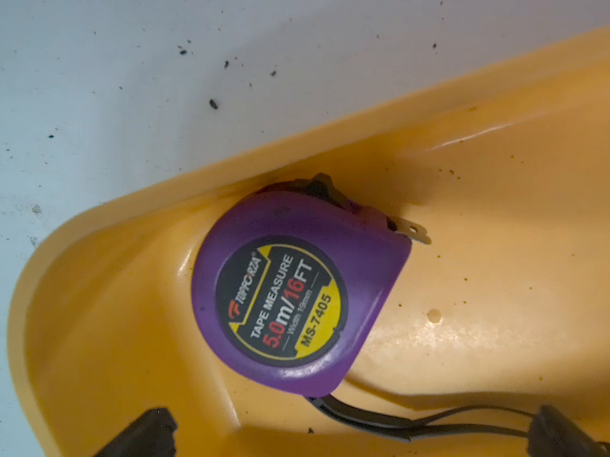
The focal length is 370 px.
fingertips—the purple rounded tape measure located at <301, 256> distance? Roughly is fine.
About 5 cm from the purple rounded tape measure located at <301, 256>.
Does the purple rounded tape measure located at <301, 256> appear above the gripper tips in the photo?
Yes.
